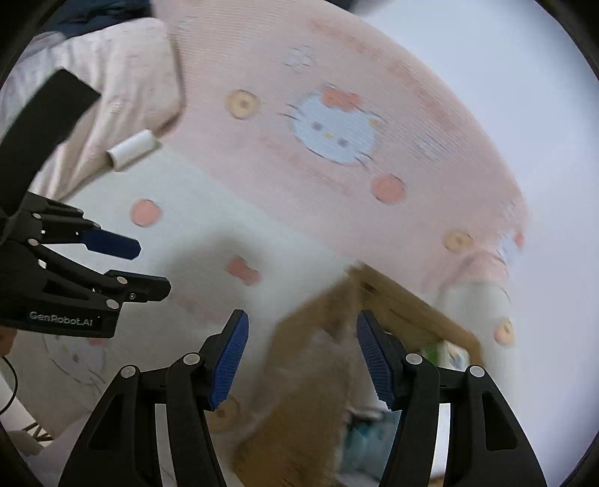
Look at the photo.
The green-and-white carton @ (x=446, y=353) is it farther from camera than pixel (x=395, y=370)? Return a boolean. True
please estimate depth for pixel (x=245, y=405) 0.206 m
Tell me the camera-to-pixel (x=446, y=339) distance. 0.273 m
